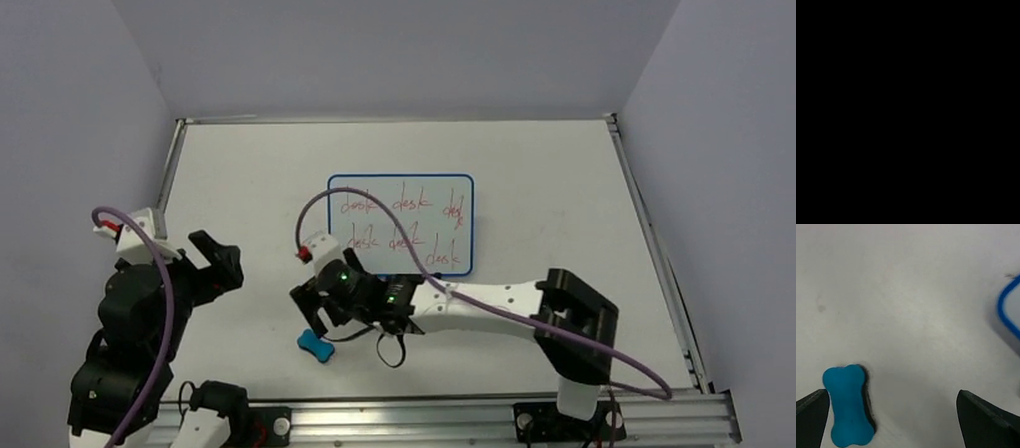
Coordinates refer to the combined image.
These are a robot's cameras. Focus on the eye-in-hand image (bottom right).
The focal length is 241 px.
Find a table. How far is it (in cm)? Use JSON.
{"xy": [900, 289], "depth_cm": 22.2}
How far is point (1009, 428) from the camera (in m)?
0.083
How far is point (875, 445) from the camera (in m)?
0.226
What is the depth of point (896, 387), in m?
0.223
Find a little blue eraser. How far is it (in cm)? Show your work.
Location: (849, 406)
Endpoints: (844, 366), (855, 444)
Span in pixels = sqrt((855 - 844)**2 + (444 - 366)**2) = 79 px
Physical span ~ 6.9 cm
Distance = focal length * physical span / span in pixels = 241 * 6.9 / 79 = 21.0 cm
